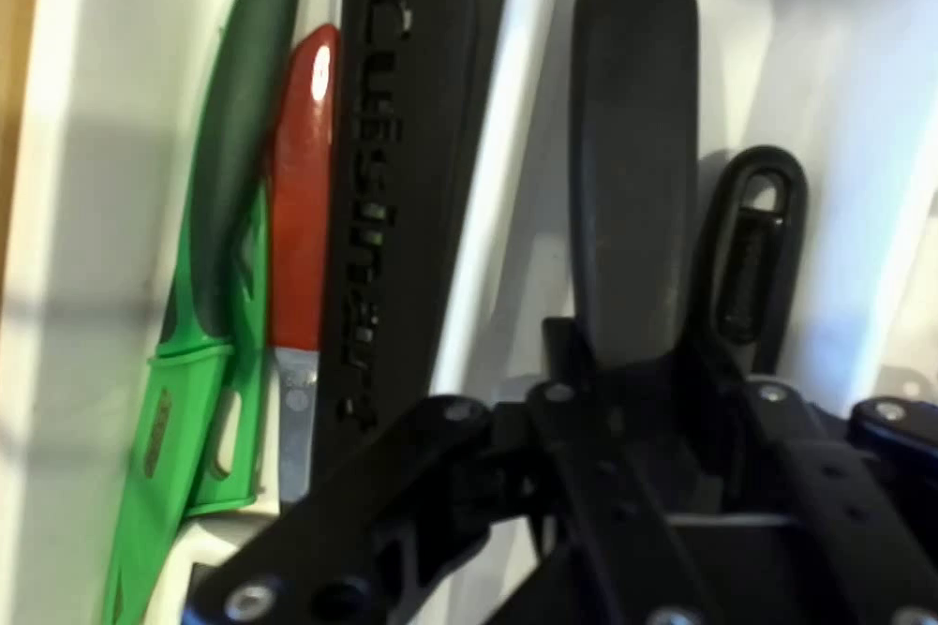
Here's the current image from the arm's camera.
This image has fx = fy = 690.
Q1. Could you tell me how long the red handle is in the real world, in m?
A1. Approx. 0.083 m.

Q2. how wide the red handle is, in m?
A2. Approx. 0.015 m.

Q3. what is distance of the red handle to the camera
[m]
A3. Approx. 0.184 m.

